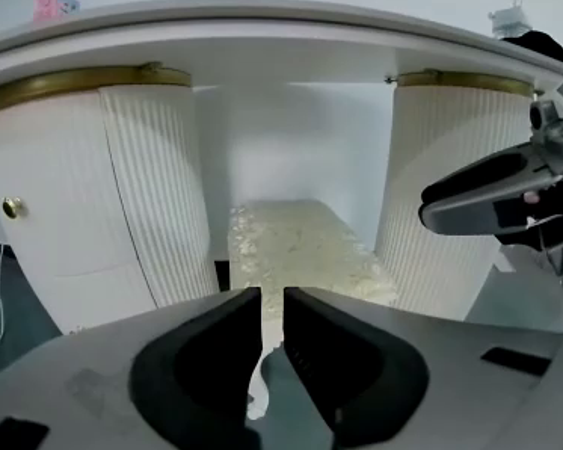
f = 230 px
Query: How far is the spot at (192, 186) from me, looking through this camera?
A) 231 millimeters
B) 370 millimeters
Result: B
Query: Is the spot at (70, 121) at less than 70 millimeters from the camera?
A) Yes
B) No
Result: B
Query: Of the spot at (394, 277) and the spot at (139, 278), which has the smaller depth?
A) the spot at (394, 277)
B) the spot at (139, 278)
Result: B
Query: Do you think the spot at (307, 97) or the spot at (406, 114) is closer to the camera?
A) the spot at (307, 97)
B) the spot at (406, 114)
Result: B
